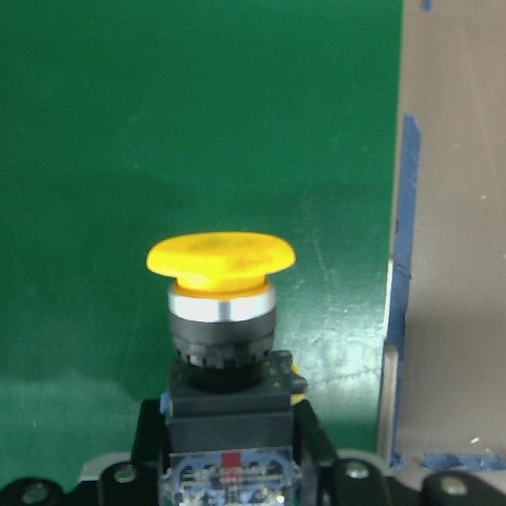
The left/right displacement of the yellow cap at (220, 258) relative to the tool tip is 0.003 m left.
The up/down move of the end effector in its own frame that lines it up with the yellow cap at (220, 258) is 0.060 m up.
